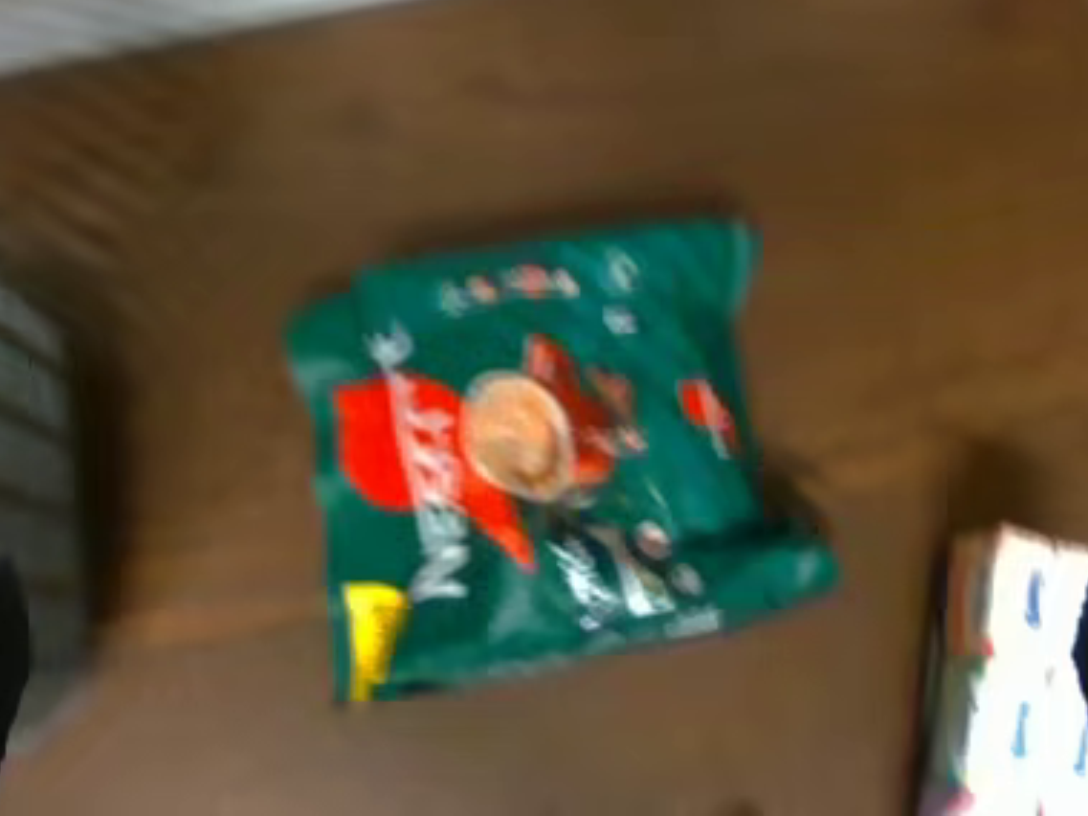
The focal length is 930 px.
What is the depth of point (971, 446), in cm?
48.0
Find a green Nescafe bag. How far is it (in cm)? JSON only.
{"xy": [552, 532], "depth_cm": 38.8}
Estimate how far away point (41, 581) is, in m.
0.386
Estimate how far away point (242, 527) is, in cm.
47.3
